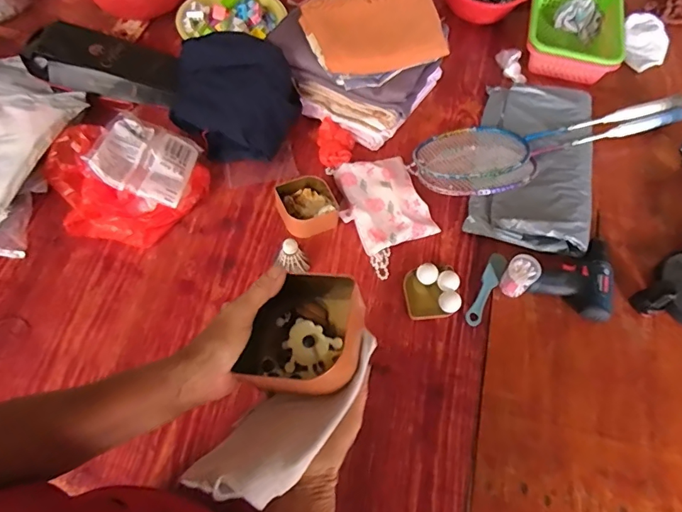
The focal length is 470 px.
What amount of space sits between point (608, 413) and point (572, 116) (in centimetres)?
64.4

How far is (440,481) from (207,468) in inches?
18.48

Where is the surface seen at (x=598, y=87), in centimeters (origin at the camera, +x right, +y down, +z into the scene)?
(64.4, -42.0, 118.2)

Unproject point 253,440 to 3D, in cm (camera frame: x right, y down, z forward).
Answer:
(-7.4, 15.5, 40.0)

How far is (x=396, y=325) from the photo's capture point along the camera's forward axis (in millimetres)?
841

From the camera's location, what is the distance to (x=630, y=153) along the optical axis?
108.1 centimetres

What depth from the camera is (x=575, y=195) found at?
0.932 meters

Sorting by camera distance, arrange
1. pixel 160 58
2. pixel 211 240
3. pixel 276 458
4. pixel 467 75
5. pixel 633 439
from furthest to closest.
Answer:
pixel 467 75, pixel 160 58, pixel 211 240, pixel 633 439, pixel 276 458

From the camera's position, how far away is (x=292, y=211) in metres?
0.918

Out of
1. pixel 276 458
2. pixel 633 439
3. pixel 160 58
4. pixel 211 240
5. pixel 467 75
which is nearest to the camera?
pixel 276 458

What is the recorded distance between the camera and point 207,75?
942mm

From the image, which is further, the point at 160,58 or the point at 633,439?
the point at 160,58

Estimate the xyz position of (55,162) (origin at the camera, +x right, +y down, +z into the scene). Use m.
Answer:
(-0.551, -0.181, 0.923)

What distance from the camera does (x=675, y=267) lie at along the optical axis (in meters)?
0.878

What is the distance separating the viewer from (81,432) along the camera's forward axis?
361 mm

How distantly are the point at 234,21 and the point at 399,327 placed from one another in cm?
81.7

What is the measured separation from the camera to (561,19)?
1222mm

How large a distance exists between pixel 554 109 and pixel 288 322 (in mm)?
911

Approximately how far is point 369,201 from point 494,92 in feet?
1.490

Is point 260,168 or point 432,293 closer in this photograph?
point 432,293

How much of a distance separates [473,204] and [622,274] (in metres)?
0.310

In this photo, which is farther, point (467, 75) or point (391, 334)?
point (467, 75)

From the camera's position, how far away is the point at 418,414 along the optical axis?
0.772m
